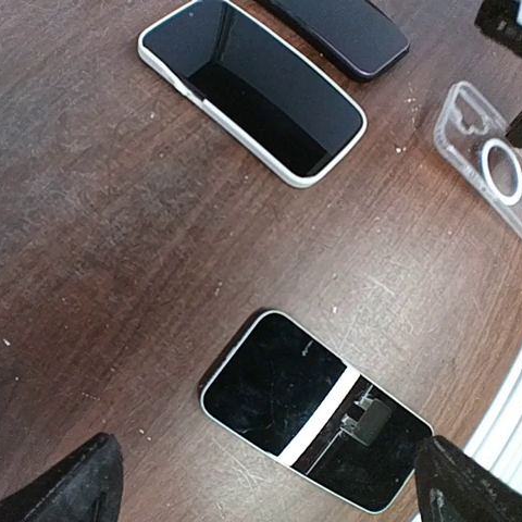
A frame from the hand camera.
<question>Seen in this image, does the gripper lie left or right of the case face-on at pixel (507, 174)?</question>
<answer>left</answer>
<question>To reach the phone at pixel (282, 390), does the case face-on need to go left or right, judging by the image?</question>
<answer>left</answer>
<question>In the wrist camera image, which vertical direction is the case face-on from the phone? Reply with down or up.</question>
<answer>up</answer>
